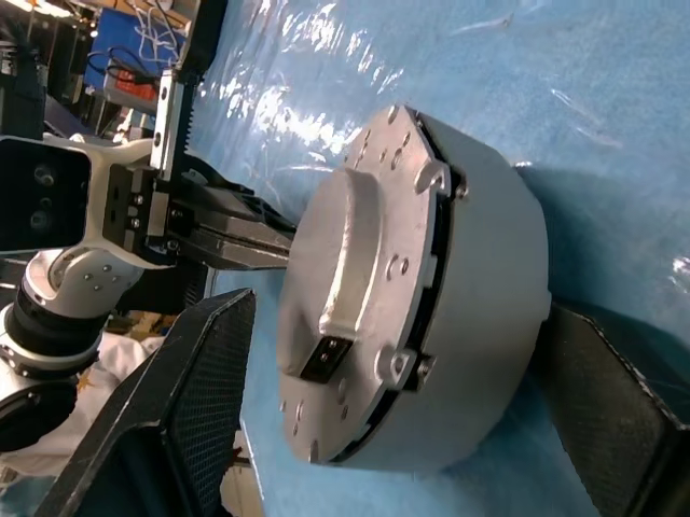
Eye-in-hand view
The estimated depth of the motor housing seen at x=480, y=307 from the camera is 7.7 cm.
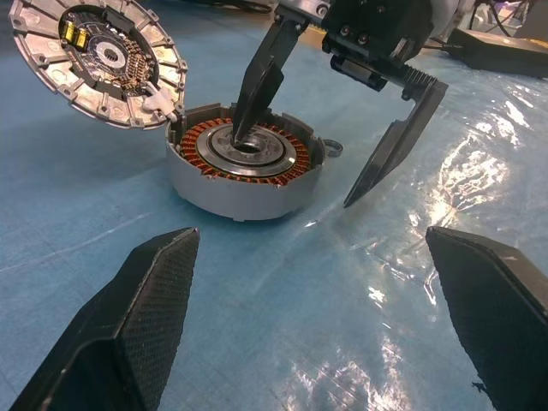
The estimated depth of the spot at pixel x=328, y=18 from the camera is 17.3 cm.
